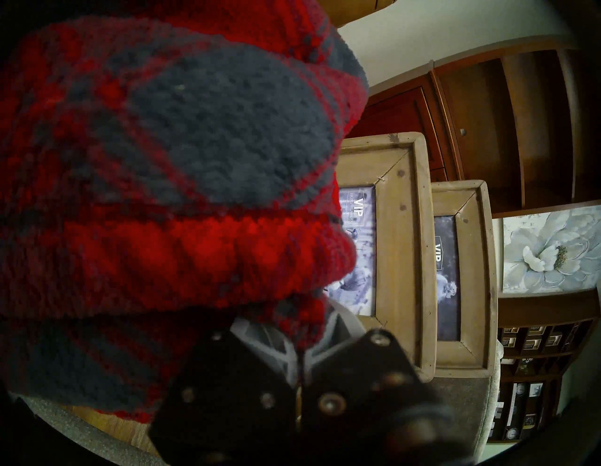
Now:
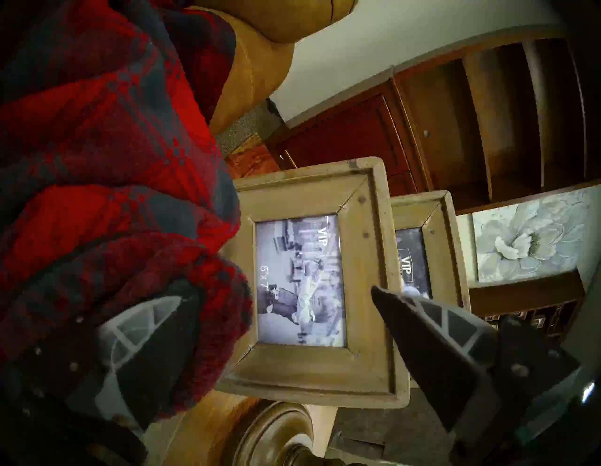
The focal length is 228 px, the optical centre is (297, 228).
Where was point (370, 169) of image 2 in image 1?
[411, 144]
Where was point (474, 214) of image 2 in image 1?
[505, 220]
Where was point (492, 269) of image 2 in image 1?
[517, 280]
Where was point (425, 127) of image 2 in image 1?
[462, 126]
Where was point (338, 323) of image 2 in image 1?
[368, 292]
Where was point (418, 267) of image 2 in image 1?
[448, 256]
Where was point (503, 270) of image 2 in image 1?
[528, 282]
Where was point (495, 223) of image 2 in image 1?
[525, 231]
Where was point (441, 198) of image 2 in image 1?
[477, 188]
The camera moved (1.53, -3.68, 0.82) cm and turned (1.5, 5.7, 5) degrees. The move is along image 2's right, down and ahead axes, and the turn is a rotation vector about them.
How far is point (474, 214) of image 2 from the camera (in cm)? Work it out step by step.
Same point in image 1: (505, 220)
Lens distortion: too large to triangulate
Depth by eye: about 158.2 cm
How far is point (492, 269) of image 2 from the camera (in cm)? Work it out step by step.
Same point in image 1: (517, 280)
Lens distortion: too large to triangulate
Depth by eye: about 181.0 cm
